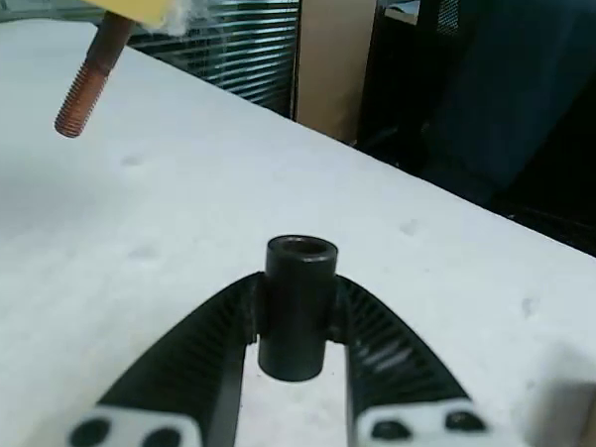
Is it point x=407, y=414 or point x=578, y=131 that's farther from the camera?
point x=578, y=131
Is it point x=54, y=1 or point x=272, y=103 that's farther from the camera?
point x=272, y=103
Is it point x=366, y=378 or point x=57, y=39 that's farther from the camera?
point x=57, y=39
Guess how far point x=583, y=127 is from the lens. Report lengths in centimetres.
roughly 44.3 centimetres
